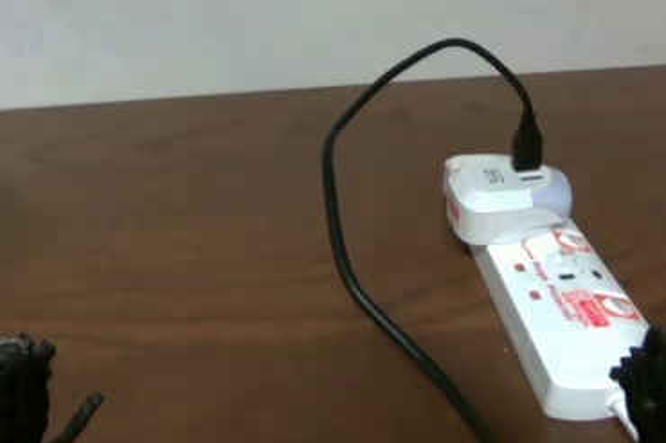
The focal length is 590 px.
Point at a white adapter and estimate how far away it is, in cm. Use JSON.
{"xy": [508, 204], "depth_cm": 33.6}
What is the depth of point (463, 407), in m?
0.279
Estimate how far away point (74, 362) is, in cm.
31.7
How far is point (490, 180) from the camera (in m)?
0.343
